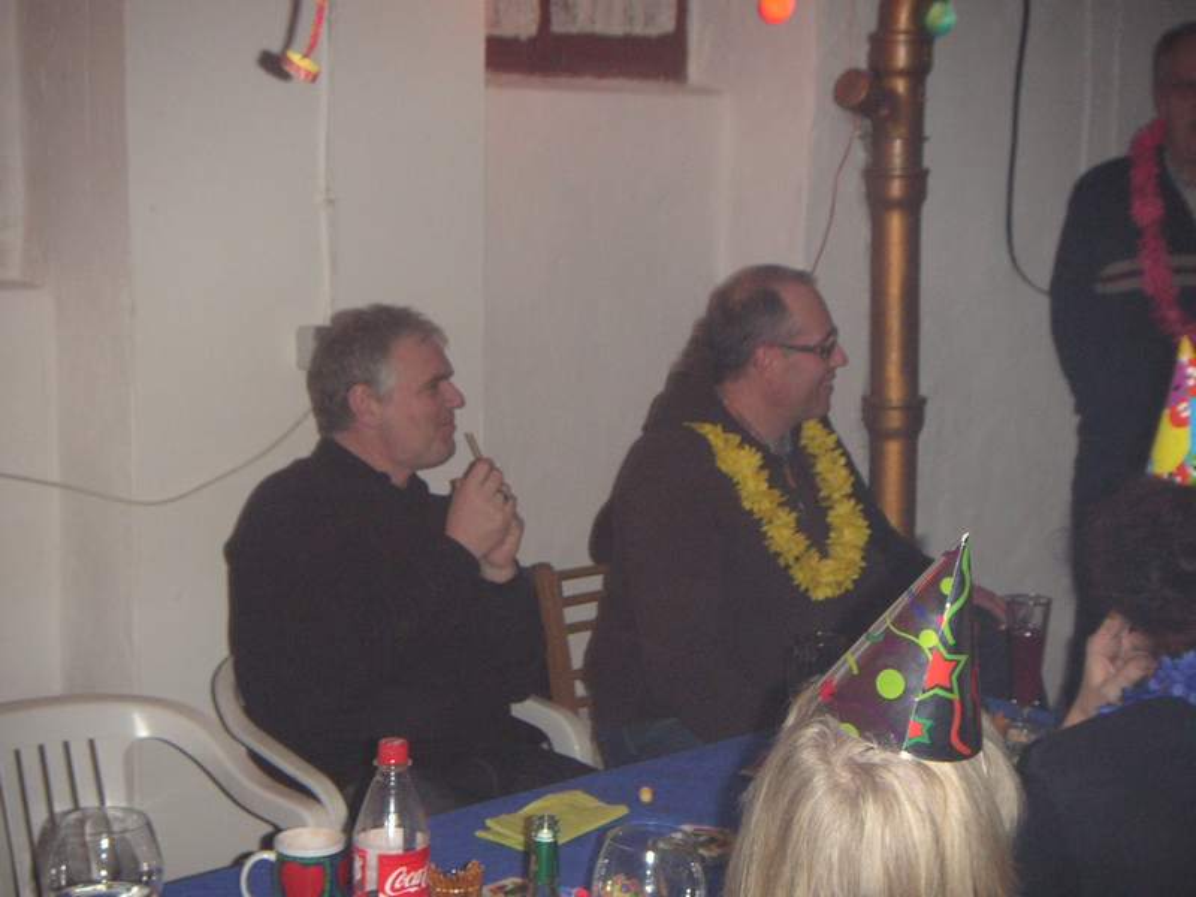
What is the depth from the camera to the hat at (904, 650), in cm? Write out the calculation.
Opposite edges: (965, 533), (965, 760)
Real span parallel to the image plane ≈ 16.2 cm
Apparent span = 760 - 533 = 227 px
Focal length ≈ 2210 px
Depth = focal length * real span / apparent span = 2210 * 16.2 / 227 = 157.7 cm
